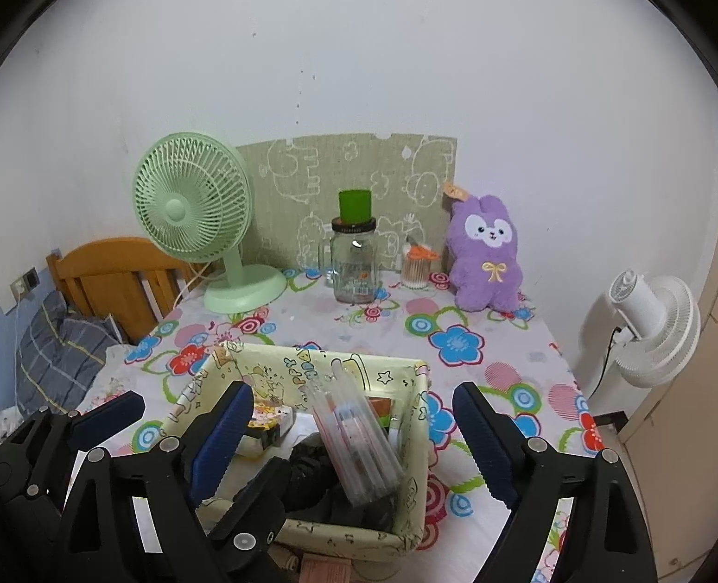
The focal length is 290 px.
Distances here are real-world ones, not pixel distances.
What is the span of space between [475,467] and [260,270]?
1.730 feet

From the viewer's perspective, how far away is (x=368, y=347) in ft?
1.309

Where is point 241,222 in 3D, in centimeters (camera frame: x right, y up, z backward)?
(-17.5, 10.5, -39.4)

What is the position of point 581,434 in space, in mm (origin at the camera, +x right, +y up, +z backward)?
(271, -166, -232)

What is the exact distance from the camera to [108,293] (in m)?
0.709

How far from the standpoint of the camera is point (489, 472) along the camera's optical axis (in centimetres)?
7.3

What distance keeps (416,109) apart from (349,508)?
0.587 meters

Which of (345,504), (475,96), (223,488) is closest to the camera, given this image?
(345,504)

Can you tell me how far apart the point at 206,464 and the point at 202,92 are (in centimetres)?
68.6

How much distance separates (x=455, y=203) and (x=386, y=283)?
0.206 m

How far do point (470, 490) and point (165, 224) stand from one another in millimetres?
517

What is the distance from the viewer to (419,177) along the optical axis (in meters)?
0.517

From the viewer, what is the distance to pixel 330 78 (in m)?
0.431

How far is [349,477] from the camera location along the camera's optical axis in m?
0.159

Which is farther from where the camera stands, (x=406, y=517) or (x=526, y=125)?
(x=526, y=125)

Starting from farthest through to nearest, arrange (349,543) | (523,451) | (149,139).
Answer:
(149,139), (349,543), (523,451)

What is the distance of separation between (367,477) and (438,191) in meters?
0.511

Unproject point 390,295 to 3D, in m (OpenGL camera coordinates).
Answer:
(0.058, -0.007, -0.519)

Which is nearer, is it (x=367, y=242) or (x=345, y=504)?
(x=345, y=504)

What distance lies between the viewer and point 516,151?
18.01 inches

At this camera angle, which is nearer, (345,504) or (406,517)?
(406,517)

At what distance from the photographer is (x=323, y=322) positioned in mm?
455

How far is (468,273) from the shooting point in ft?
1.501
